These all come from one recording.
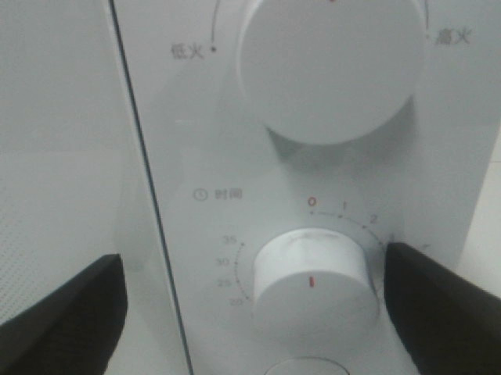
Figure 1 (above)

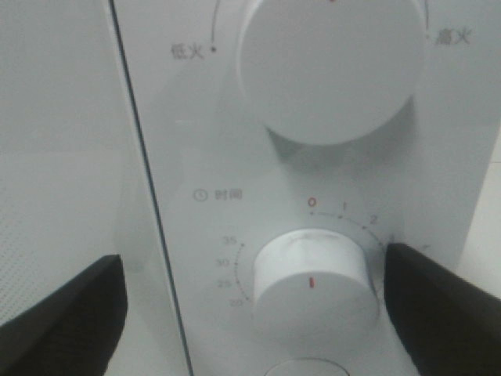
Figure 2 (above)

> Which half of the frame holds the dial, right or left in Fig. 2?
Right.
